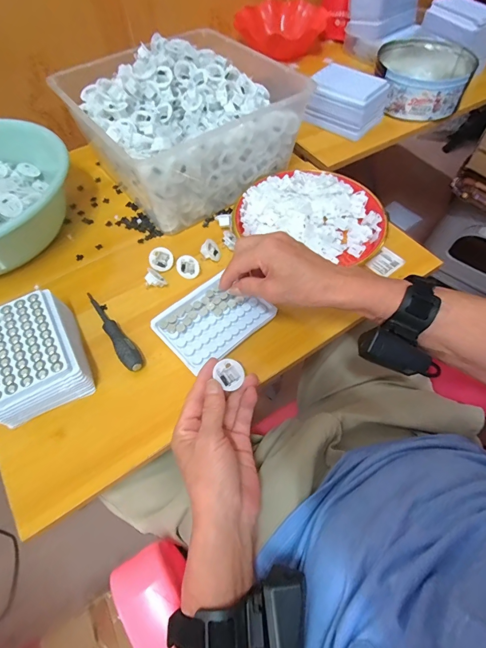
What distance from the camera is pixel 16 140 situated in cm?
52.5

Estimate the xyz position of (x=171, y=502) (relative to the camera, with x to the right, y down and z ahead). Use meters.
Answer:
(-0.077, 0.191, 0.380)

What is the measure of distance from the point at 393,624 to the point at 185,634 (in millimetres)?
146

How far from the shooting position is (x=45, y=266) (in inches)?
19.75

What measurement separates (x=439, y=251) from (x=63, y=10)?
981mm

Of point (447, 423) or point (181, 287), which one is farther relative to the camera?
point (181, 287)

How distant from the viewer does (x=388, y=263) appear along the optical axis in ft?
1.64

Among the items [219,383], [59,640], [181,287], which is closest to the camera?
[219,383]

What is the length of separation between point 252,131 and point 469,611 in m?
0.52

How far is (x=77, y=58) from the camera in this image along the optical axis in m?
0.73

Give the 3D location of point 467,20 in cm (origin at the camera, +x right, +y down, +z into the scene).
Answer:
(41.7, -56.3, 66.0)

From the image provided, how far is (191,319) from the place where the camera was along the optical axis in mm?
440

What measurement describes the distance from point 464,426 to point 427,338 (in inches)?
4.46

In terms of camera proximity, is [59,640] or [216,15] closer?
[59,640]

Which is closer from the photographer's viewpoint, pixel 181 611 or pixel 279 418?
pixel 181 611

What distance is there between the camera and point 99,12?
0.69 m

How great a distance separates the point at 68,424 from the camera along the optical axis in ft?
1.28

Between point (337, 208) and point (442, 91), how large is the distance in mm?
329

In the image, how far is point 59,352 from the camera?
37.2 cm

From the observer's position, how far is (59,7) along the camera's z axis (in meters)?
0.67

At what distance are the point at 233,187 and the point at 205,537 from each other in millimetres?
457

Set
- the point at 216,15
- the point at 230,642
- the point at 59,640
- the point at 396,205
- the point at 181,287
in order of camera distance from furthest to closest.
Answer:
1. the point at 396,205
2. the point at 216,15
3. the point at 59,640
4. the point at 181,287
5. the point at 230,642

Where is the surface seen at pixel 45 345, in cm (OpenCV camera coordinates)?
(-21.0, 2.3, 37.7)
